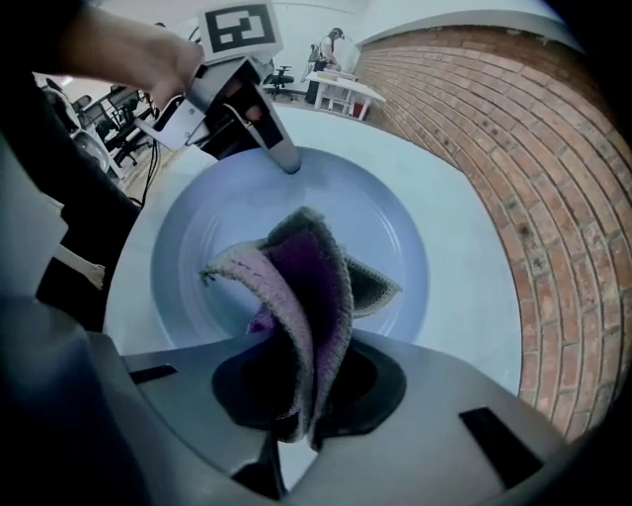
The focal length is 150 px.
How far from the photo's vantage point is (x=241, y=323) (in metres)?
0.12

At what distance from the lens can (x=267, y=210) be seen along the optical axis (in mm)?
152

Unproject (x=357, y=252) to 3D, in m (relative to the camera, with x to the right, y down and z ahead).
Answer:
(0.044, 0.002, 0.153)

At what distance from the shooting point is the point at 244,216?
14.6 centimetres

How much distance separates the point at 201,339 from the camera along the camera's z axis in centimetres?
9.8

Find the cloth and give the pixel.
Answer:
[306,288]

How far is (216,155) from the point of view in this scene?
139 mm

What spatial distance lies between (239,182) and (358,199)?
13.9 centimetres

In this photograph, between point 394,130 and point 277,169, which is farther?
point 394,130

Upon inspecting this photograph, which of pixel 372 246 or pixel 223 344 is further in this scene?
pixel 372 246

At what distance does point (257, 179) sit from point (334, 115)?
35.4 centimetres

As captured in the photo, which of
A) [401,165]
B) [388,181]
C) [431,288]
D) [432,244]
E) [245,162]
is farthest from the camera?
[401,165]

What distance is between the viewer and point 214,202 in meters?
0.14

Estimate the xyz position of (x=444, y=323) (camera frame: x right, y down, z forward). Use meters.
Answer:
(0.164, 0.093, 0.143)

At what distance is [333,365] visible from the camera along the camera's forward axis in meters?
0.07

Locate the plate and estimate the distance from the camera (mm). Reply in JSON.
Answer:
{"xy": [395, 247], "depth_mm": 157}

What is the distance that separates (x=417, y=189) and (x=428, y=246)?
13.0 centimetres

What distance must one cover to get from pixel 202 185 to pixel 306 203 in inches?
4.49

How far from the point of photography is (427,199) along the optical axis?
0.791ft
